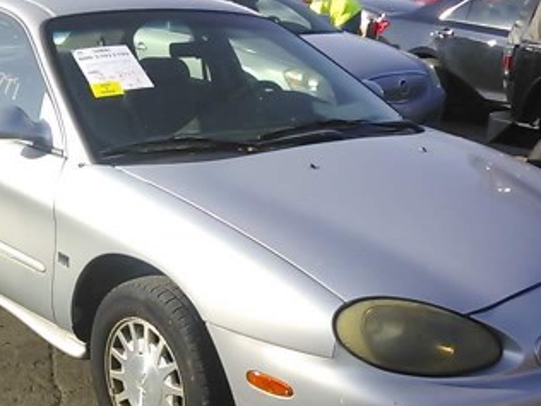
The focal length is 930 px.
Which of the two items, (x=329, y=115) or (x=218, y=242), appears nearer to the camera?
(x=218, y=242)

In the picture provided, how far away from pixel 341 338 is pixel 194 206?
2.35 feet

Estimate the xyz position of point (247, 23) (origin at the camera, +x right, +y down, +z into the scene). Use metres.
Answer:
(-0.11, -0.83, 4.40)

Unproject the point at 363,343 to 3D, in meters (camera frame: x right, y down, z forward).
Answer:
(0.26, 0.39, 2.58)

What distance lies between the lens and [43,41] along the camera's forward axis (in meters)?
3.72

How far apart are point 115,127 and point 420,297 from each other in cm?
142

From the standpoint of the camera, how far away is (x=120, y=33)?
3.90 metres

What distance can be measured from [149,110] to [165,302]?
99 cm

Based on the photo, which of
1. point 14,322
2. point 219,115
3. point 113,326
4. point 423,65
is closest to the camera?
point 113,326

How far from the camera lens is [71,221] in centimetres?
329

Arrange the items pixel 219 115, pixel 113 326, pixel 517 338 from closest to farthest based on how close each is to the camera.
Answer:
pixel 517 338
pixel 113 326
pixel 219 115

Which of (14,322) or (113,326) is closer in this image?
(113,326)

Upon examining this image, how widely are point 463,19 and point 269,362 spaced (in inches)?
322

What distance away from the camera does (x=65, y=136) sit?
135 inches

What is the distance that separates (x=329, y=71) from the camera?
14.3ft

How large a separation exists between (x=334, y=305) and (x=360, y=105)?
5.62 ft

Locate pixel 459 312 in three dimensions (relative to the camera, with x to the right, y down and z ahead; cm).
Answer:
(54, 31, 265)

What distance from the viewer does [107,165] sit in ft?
10.8

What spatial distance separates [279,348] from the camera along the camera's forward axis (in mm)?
2636

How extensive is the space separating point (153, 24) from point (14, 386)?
1643 millimetres

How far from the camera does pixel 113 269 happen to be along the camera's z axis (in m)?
3.27

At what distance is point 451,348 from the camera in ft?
8.54

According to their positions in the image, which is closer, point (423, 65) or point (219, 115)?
point (219, 115)
